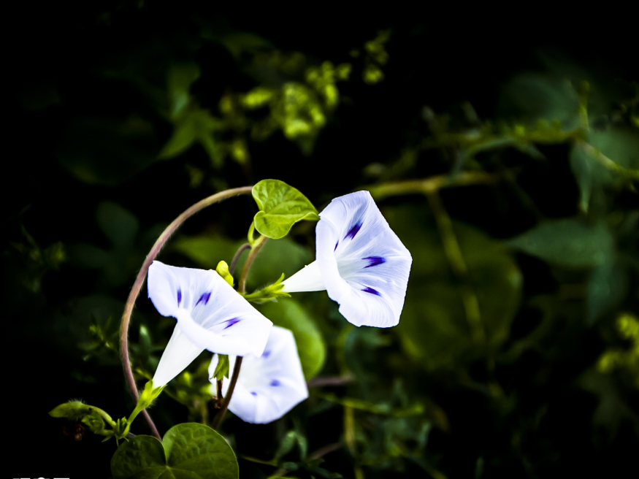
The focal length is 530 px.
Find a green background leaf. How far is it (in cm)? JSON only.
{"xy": [567, 243], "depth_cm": 21.6}
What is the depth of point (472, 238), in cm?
26.1
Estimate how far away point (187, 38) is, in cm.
17.6
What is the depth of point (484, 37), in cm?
21.4
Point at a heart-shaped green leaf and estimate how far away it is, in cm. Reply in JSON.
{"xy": [300, 334], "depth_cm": 17.3}
